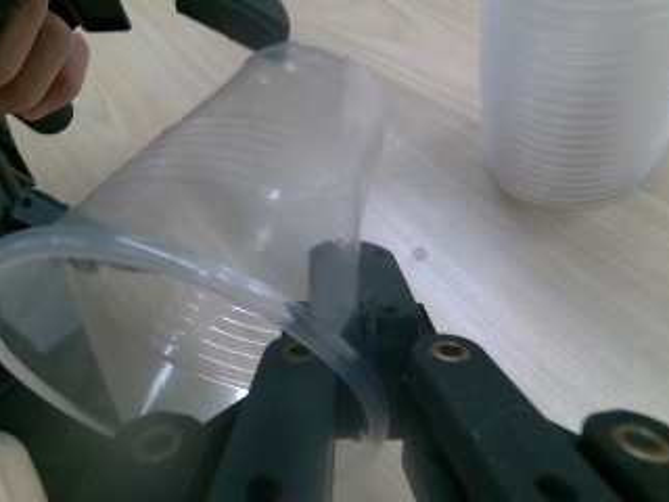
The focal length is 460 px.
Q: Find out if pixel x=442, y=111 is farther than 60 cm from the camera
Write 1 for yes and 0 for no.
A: 0
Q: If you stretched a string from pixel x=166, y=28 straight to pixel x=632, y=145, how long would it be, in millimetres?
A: It comes to 346 mm.
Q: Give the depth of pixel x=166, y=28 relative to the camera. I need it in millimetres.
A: 363 mm or so.
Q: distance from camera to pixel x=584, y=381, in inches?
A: The camera is 6.3 in from pixel x=584, y=381.
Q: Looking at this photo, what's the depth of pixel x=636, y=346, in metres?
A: The depth is 0.162 m.
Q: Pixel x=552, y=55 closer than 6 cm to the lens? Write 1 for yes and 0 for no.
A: 0
